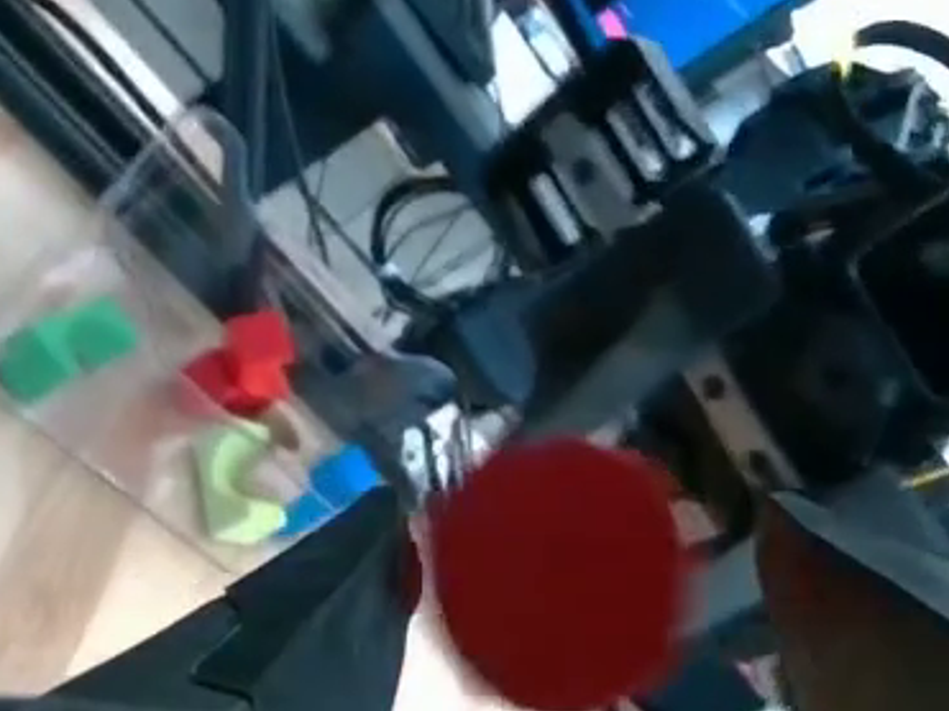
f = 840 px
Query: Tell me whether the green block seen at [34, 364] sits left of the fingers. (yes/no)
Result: Yes
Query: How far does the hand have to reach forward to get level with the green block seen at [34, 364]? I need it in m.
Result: 0.252 m
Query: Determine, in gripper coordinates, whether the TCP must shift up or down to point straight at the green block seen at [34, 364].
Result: Down
